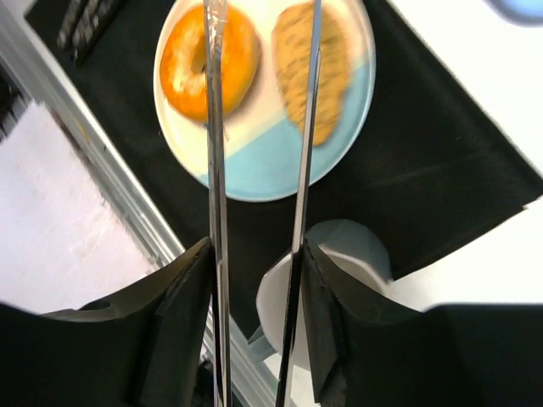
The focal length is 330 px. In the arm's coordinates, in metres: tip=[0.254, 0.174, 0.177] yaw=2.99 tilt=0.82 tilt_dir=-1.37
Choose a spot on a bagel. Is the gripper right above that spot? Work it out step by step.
Bagel: at (183, 55)
Where the gripper would land: (324, 206)
Error right in the picture ~ -0.114 m
Error up in the picture ~ 0.126 m
Picture right, in the arm's axes = (cos(yaw), sin(yaw)) = (cos(2.99), sin(2.99)) = (-0.989, 0.151)
Picture up, in the arm's axes = (-sin(yaw), cos(yaw)) = (-0.151, -0.989)
Move = error right * picture right + error up * picture up = -0.114 * (-0.989, 0.151) + 0.126 * (-0.151, -0.989) = (0.094, -0.142) m
Target = tip + move = (0.254, 0.174) + (0.094, -0.142) = (0.348, 0.032) m
Distance to move = sqrt(0.094**2 + (-0.142)**2) = 0.170 m
Lined up (within 0.02 m)? 0.170 >= 0.02, so no
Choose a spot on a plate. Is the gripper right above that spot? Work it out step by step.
Plate: at (263, 142)
Where the gripper would land: (324, 206)
Error right in the picture ~ -0.056 m
Error up in the picture ~ 0.056 m
Picture right, in the arm's axes = (cos(yaw), sin(yaw)) = (cos(2.99), sin(2.99)) = (-0.989, 0.151)
Picture up, in the arm's axes = (-sin(yaw), cos(yaw)) = (-0.151, -0.989)
Move = error right * picture right + error up * picture up = -0.056 * (-0.989, 0.151) + 0.056 * (-0.151, -0.989) = (0.047, -0.064) m
Target = tip + move = (0.254, 0.174) + (0.047, -0.064) = (0.301, 0.110) m
Distance to move = sqrt(0.047**2 + (-0.064)**2) = 0.079 m
Lined up (within 0.02 m)? 0.079 >= 0.02, so no
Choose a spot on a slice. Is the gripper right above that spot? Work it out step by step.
Slice: at (293, 30)
Where the gripper would land: (324, 206)
Error right in the picture ~ -0.020 m
Error up in the picture ~ 0.136 m
Picture right, in the arm's axes = (cos(yaw), sin(yaw)) = (cos(2.99), sin(2.99)) = (-0.989, 0.151)
Picture up, in the arm's axes = (-sin(yaw), cos(yaw)) = (-0.151, -0.989)
Move = error right * picture right + error up * picture up = -0.020 * (-0.989, 0.151) + 0.136 * (-0.151, -0.989) = (-0.001, -0.138) m
Target = tip + move = (0.254, 0.174) + (-0.001, -0.138) = (0.253, 0.036) m
Distance to move = sqrt((-0.001)**2 + (-0.138)**2) = 0.138 m
Lined up (within 0.02 m)? 0.138 >= 0.02, so no
